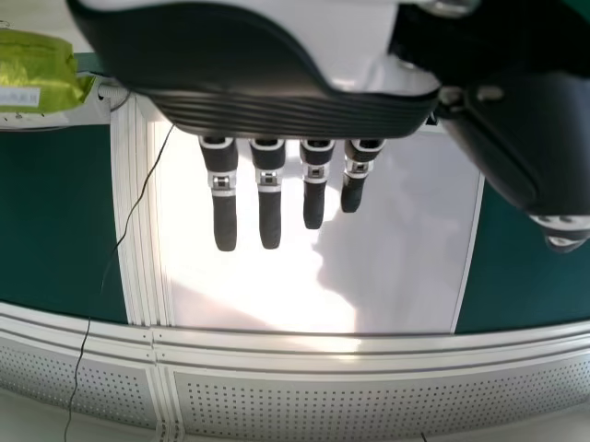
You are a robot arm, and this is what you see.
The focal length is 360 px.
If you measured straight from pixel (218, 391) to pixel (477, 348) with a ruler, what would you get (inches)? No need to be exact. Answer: 25 inches
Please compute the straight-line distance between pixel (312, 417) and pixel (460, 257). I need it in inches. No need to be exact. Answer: 21 inches
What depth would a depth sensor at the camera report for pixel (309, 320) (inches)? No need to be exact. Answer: 30 inches
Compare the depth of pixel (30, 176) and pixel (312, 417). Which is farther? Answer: Pixel (312, 417)
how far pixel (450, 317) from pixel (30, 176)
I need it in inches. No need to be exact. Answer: 39 inches
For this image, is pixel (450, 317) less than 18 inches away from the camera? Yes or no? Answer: No
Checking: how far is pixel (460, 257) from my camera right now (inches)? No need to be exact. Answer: 29 inches
